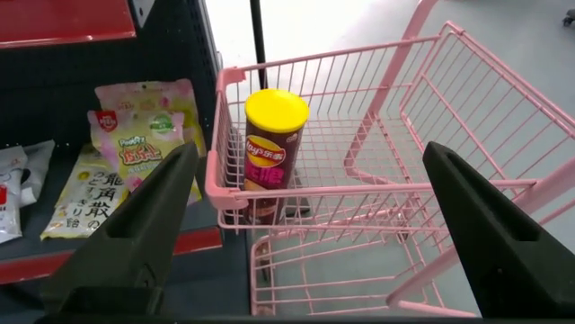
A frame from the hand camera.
Along the viewing direction, how far away is point (213,300)? (Unit: centimetres) In camera coordinates, point (213,300) has a depth of 86.9 cm.
Quick one: depth of point (13,164)? (Unit: centimetres) The camera's distance to point (13,164) comes out to 62.2 cm.
Checking: how far is point (212,271) from point (13,164)? (Unit: centimetres) Point (13,164) lies at a distance from point (212,271) of about 56.1 cm.
